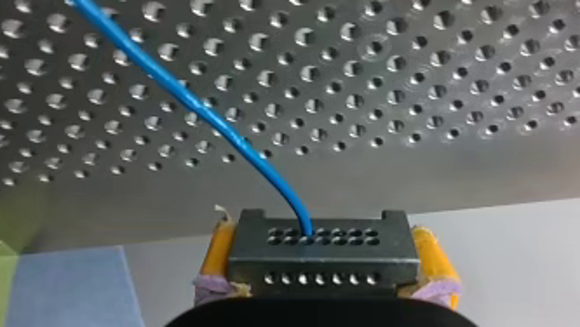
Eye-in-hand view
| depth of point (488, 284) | 611 mm. |
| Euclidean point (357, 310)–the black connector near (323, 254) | 31 mm. |
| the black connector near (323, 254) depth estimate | 113 mm. |
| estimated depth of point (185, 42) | 232 mm. |
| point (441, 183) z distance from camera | 302 mm. |
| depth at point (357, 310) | 83 mm. |
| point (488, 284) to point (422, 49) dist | 459 mm. |
